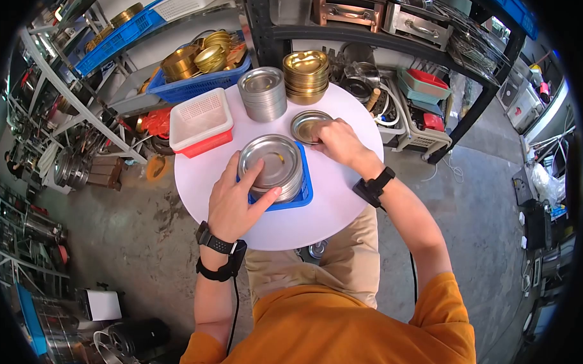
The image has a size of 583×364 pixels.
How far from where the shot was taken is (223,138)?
46.9 centimetres

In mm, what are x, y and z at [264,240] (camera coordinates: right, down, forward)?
(-57, 126, 408)

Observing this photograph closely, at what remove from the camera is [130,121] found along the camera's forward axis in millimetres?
1145

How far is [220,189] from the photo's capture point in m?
0.312

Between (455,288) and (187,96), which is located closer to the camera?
(455,288)

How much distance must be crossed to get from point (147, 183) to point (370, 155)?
5.440 ft

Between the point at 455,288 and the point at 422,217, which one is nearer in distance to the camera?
the point at 455,288

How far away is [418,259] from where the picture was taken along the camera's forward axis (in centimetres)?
27.9

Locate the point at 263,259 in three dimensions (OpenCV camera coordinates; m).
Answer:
(-0.085, 0.243, 0.578)

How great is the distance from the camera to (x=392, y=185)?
326 mm

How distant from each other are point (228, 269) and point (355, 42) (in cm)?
113.7

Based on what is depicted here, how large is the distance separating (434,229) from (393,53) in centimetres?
116.2

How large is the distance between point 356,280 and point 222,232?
394 mm

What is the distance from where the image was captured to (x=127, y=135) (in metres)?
1.195

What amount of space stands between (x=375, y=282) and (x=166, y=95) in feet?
3.912

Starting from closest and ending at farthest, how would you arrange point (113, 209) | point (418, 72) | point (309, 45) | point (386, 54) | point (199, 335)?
1. point (199, 335)
2. point (418, 72)
3. point (386, 54)
4. point (309, 45)
5. point (113, 209)

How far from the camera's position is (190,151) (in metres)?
0.456

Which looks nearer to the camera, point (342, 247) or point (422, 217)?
point (422, 217)

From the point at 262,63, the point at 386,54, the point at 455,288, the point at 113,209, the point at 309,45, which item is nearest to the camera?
the point at 455,288

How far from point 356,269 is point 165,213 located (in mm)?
1317

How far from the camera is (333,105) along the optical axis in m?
0.544

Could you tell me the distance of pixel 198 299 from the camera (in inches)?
11.70

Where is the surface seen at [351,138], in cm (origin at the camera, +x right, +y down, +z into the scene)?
(11.8, -8.6, 36.8)
